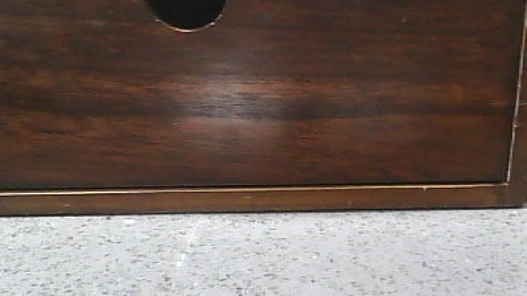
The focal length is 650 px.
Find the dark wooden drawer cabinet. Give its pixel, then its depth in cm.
(406, 60), 31.9 cm
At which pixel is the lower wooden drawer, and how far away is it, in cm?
(86, 89), 32.2 cm
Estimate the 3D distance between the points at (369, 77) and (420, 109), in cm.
3.1
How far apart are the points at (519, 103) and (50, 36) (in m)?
0.23
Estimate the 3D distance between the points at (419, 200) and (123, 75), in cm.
16.3
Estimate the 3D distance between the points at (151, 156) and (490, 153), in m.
0.17
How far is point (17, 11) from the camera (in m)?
0.31
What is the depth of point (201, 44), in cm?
31.4
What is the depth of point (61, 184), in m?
0.34
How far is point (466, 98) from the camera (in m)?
0.33
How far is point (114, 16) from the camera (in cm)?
31.0
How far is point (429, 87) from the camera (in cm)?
32.4
